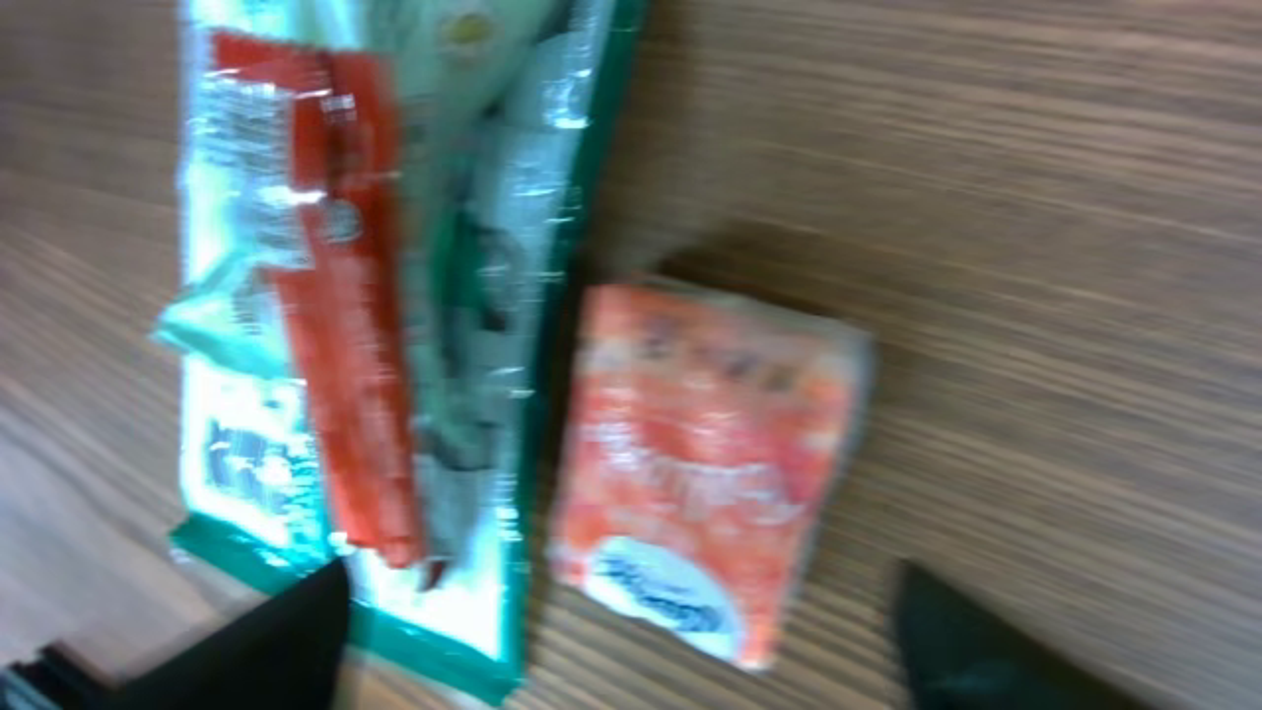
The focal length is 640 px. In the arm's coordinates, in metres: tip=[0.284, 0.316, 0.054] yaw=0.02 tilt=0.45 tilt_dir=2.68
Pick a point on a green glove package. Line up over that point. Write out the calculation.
Green glove package: at (509, 68)
Spot straight below the gripper: (695, 494)
Gap right in the picture ≈ -0.042 m
Gap up in the picture ≈ 0.083 m
Picture right, in the arm's axes = (cos(yaw), sin(yaw)) = (cos(0.02), sin(0.02)) = (1.000, 0.020)
Picture up, in the arm's axes = (-sin(yaw), cos(yaw)) = (-0.020, 1.000)
Move = gap right · picture right + gap up · picture up = -0.042 · (1.000, 0.020) + 0.083 · (-0.020, 1.000) = (-0.044, 0.082) m
New position = tip + move = (0.284, 0.316) + (-0.044, 0.082) = (0.240, 0.398) m
Distance to move = √((-0.044)² + 0.082²) = 0.093 m
Lined up already (within 0.02 m)? 0.093 ≥ 0.02, so no
